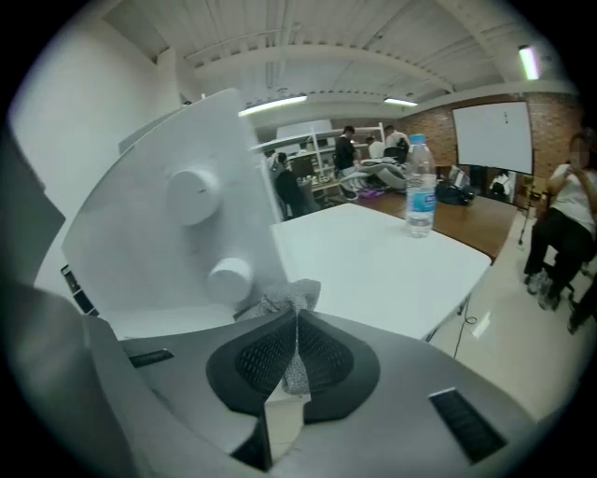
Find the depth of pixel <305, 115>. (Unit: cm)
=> 402.3cm
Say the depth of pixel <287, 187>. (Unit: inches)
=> 76.4in
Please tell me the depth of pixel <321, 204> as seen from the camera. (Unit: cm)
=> 220.6cm
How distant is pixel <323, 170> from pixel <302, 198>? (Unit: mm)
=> 2699mm
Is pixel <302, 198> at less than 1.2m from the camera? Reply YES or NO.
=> NO
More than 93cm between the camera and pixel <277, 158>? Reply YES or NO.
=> YES
